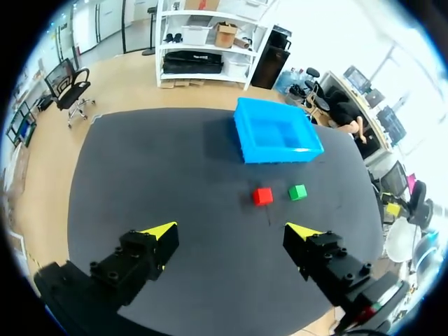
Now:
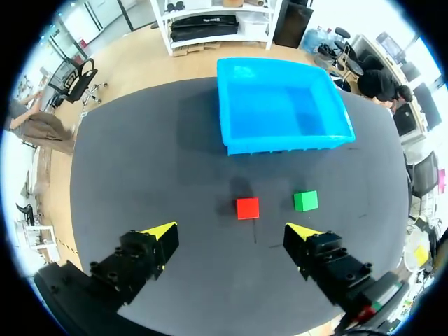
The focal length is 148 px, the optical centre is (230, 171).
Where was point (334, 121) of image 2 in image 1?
[309, 142]
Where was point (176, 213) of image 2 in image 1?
[208, 205]
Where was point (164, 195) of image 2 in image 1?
[196, 190]
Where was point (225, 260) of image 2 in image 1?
[249, 242]
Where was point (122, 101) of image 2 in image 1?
[146, 112]
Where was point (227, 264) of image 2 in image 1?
[251, 245]
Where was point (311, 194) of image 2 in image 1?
[301, 186]
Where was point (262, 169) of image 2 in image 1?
[266, 173]
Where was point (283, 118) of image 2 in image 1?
[276, 142]
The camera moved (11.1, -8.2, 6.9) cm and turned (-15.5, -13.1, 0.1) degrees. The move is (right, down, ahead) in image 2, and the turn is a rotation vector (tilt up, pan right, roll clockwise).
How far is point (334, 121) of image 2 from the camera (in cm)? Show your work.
Match in image 1: (309, 142)
Lens distortion: too large to triangulate
Depth ≈ 22.2 cm
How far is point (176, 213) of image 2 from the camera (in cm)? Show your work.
Match in image 1: (208, 205)
Lens distortion: too large to triangulate
Depth ≈ 22.2 cm
